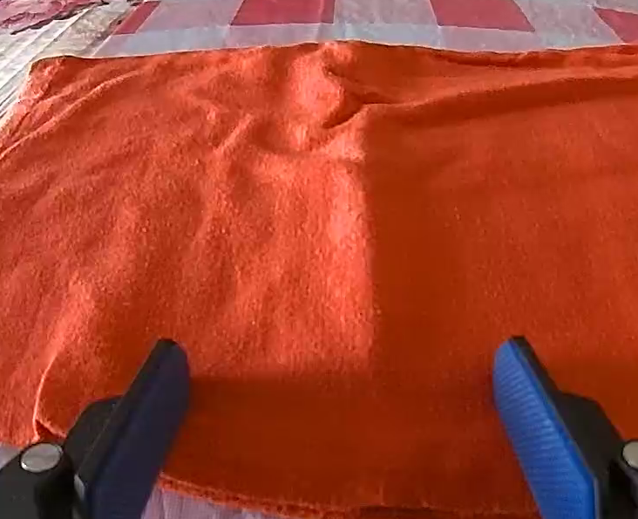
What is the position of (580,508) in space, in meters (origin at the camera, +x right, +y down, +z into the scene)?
(0.038, 0.038, 0.068)

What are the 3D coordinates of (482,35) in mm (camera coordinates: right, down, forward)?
(87, -119, 261)

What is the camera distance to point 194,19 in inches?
11.21

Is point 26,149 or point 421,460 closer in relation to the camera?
point 421,460

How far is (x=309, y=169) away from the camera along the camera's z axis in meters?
0.17

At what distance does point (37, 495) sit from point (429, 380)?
0.284ft

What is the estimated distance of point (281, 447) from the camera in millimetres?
112

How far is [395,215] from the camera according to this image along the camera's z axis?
15.7 centimetres

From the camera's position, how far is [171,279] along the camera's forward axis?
0.472 ft

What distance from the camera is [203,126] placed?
19.4cm

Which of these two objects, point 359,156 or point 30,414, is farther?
point 359,156

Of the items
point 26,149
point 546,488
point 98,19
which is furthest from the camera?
point 98,19

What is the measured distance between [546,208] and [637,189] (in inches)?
1.55

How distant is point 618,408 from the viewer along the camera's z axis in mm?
111

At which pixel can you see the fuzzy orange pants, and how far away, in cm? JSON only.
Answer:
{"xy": [434, 220], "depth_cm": 15.6}

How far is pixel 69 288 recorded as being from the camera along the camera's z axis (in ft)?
0.47

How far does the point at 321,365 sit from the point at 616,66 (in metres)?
0.21

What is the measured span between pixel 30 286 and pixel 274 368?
79mm
